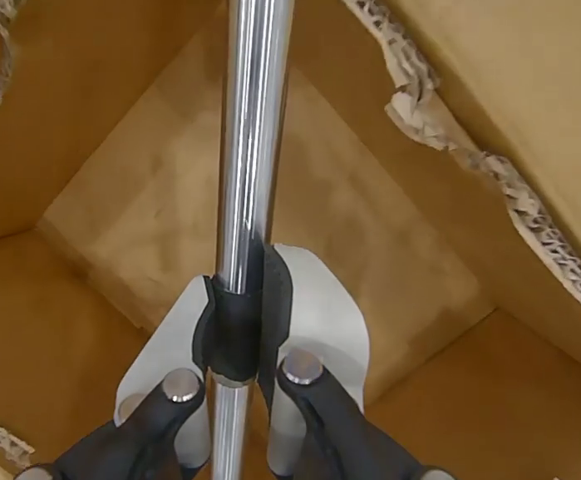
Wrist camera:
what is distance of the spot at (x=113, y=79) to the camera
Answer:
~8.6 inches
I wonder if the spot at (x=421, y=259) is further away from the camera than the spot at (x=285, y=322).
Answer:
Yes
How far does the spot at (x=206, y=110) lie from the point of view of this shot?
Answer:
~10.9 inches
